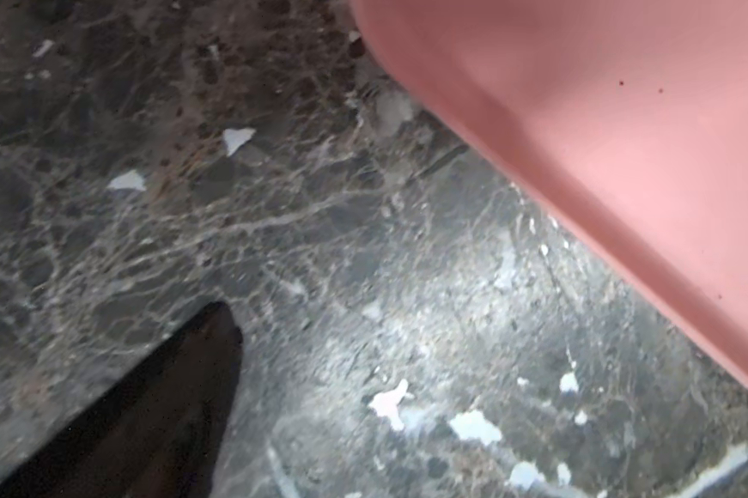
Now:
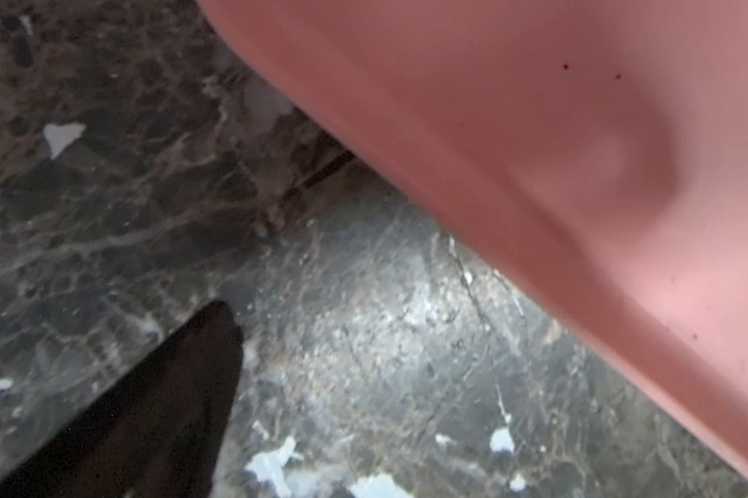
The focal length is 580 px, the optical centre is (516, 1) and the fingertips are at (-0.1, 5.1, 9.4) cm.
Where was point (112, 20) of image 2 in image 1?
[279, 48]
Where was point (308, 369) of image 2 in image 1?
[419, 323]
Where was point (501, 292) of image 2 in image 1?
[569, 261]
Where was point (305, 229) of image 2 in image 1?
[420, 211]
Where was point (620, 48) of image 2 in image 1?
[662, 68]
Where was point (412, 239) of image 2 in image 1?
[502, 219]
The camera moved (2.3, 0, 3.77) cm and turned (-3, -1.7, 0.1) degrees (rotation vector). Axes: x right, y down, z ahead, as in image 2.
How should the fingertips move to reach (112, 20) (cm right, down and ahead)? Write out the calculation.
Same point in image 1: (279, 48)
Lens distortion: small
Corrected for the turn = (279, 48) rotated by (3, 1.7, -0.1) degrees = (300, 18)
Disparity in x = 300 − 112 = 188 px
Pixels from centre = 300 − 516 = -216 px
Depth = (focal length × move right − pixels from centre × move ahead) / disparity = (580 × 2.3 − (-216) × 3.77) / 188 = (1334 − (-814.32)) / 188 = 2148.32 / 188 = 11.4 cm
Right of the camera = (x − centre x) × depth / focal length = (112 − 516) × 11.4 / 580 = -7.9 cm
Down from the camera = (y − centre y) × depth / focal length = (20 − 1) × 11.4 / 580 = 0.4 cm
From the fingertips = (right, down, depth) − fingertips = (-7.9, 0.4, 11.4) − (-0.1, 5.1, 9.4) = (-7.8, -4.7, 2.0) cm
Between the fingers? no
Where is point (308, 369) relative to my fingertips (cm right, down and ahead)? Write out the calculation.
Same point in image 1: (419, 323)
Lens distortion: small
Corrected for the turn = (419, 323) rotated by (3, 1.7, -0.1) degrees = (439, 283)
Disparity in x = 439 − 308 = 131 px
Pixels from centre = 439 − 516 = -77 px
Depth = (focal length × move right − pixels from centre × move ahead) / disparity = (580 × 2.3 − (-77) × 3.77) / 131 = (1334 − (-290.29)) / 131 = 1624.29 / 131 = 12.4 cm
Right of the camera ≈ -4.4 cm
Down from the camera ≈ 7.4 cm
From the fingertips = (right, down, depth) − fingertips = (-4.4, 7.4, 12.4) − (-0.1, 5.1, 9.4) = (-4.3, 2.3, 3.0) cm
Between the fingers? no
